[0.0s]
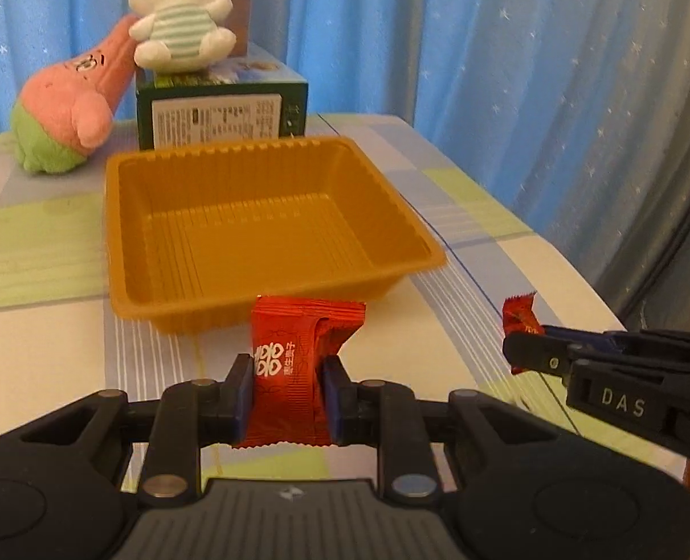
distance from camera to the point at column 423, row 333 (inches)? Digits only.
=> 14.9
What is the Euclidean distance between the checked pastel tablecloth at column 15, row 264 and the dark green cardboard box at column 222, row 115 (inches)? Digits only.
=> 11.1
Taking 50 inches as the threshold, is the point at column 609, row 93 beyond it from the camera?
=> nope
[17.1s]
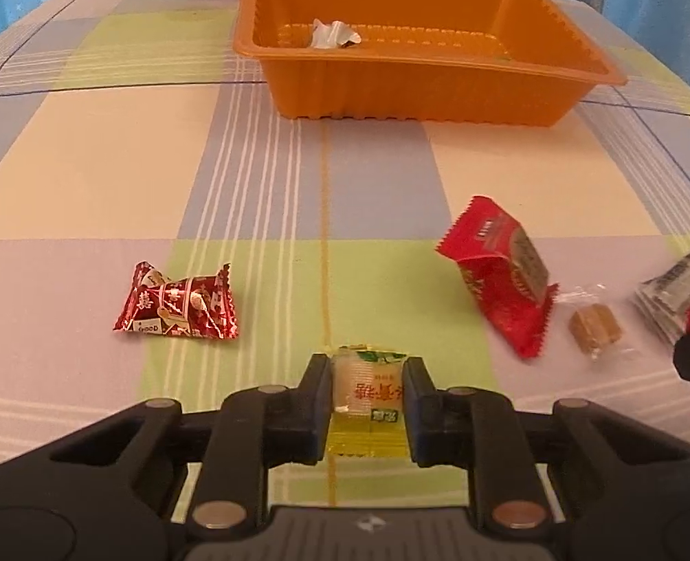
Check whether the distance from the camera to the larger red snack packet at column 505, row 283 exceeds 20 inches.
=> nope
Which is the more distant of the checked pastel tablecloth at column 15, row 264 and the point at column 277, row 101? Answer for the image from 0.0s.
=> point at column 277, row 101
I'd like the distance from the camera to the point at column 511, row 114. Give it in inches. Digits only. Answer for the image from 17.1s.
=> 13.6
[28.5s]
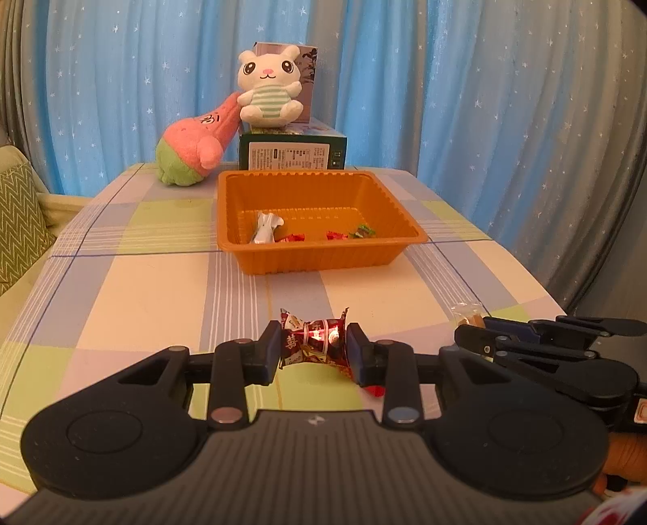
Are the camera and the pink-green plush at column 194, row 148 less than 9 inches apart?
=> nope
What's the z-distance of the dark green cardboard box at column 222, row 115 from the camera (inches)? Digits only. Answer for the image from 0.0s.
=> 17.6
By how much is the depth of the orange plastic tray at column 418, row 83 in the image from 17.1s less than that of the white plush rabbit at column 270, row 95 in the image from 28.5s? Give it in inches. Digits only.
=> 7.4
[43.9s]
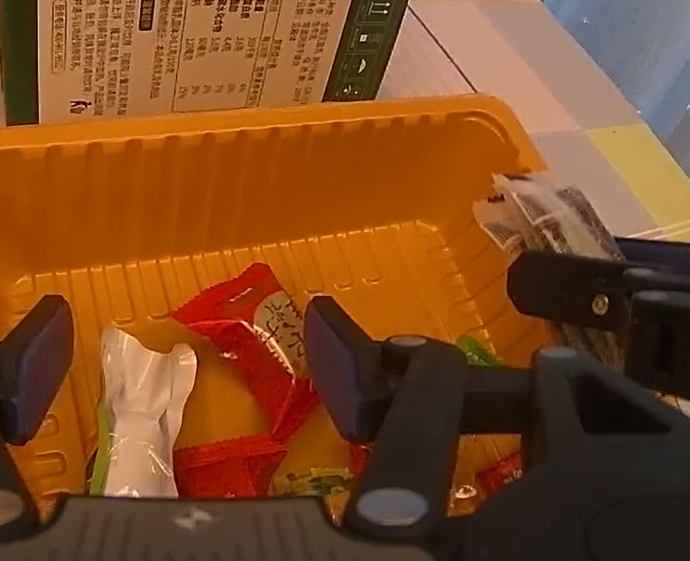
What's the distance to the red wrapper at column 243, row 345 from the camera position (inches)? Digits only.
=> 10.3
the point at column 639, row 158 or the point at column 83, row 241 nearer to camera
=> point at column 83, row 241
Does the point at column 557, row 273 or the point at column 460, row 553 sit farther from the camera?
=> point at column 557, row 273
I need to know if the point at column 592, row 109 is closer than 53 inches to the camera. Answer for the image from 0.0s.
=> yep
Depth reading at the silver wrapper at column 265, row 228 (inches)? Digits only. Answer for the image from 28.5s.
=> 16.6
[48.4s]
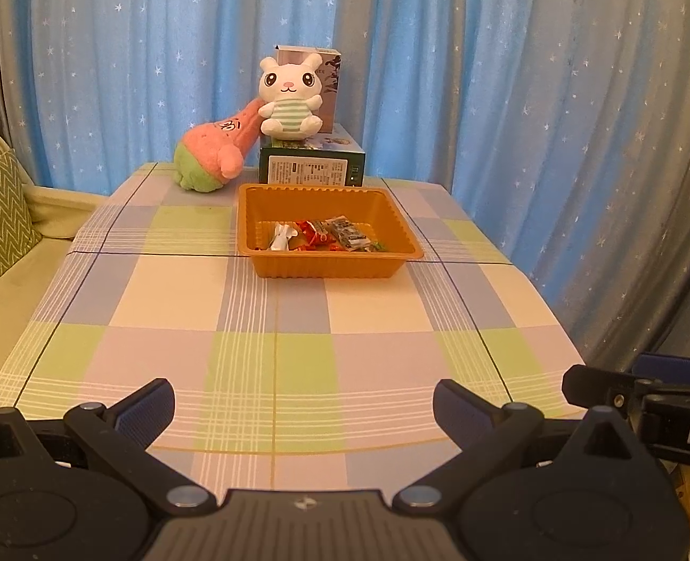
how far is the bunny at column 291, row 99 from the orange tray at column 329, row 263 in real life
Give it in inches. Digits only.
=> 13.8
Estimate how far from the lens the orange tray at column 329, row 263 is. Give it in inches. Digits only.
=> 22.8
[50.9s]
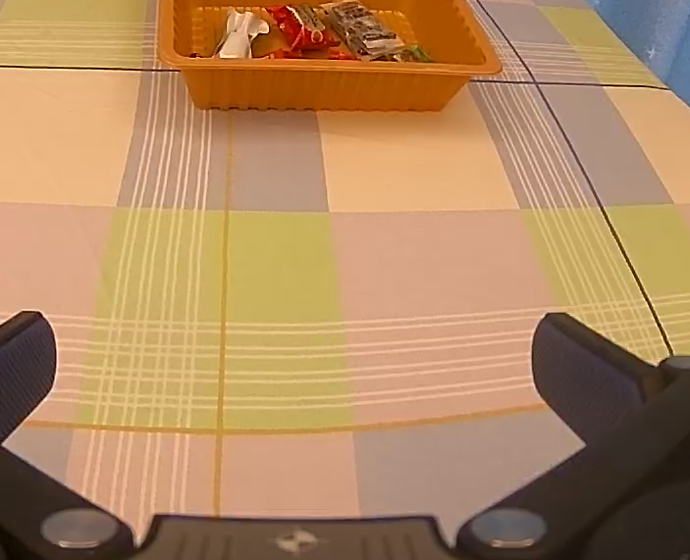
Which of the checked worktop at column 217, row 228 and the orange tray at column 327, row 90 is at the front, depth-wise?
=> checked worktop
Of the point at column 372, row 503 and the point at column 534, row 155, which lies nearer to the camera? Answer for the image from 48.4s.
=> point at column 372, row 503
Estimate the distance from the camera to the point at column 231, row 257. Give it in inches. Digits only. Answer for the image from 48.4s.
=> 24.2
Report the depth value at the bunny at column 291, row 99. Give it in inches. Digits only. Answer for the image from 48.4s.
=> 27.5
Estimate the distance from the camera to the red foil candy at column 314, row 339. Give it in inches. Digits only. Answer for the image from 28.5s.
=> 5.7
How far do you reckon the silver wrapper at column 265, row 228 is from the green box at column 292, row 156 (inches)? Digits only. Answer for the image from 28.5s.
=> 7.5
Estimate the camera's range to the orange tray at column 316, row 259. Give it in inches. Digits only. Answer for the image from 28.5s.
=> 14.9
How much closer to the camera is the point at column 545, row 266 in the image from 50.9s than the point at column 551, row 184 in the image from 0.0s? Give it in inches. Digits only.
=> 20.8
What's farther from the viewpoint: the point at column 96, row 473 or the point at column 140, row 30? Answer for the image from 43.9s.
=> point at column 140, row 30
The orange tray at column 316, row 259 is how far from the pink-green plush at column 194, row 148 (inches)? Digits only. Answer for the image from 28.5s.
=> 14.0
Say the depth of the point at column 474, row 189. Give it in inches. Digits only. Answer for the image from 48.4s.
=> 44.0
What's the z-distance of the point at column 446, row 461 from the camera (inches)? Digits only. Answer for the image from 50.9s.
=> 15.2
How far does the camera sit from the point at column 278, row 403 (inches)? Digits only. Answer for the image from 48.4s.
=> 16.1
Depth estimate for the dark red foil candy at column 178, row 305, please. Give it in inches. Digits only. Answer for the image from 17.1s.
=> 8.2
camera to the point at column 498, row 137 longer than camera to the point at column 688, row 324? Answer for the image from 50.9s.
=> yep
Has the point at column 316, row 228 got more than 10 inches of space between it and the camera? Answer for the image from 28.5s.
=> yep
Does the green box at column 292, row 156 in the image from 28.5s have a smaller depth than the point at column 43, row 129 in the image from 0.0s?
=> nope
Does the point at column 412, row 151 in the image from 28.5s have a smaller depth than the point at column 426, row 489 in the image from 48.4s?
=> nope
